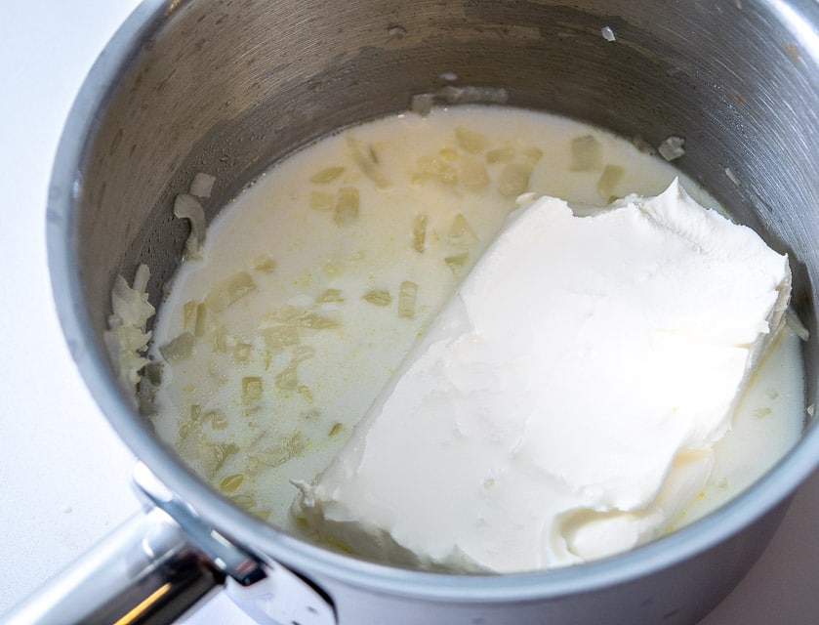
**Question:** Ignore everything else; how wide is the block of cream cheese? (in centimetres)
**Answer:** 6.8

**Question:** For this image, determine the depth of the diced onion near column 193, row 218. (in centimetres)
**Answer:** 34.7

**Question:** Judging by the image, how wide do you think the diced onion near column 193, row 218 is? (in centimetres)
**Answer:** 0.7

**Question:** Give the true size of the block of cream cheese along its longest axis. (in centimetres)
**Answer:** 10.9

